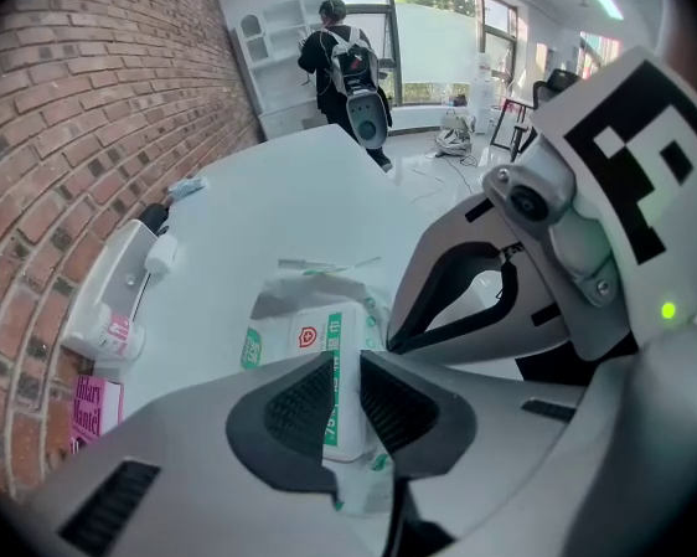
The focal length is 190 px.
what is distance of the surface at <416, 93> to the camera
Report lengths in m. It's roughly 2.014 meters from the lens.
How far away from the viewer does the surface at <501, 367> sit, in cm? Around 12.7 centimeters.
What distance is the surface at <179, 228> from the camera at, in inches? About 12.5 inches.
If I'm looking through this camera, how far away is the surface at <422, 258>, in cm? Estimated at 11.1 centimeters.
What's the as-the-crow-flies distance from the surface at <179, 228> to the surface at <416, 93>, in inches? Roughly 138.8 inches.
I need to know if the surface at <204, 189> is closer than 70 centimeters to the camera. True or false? true
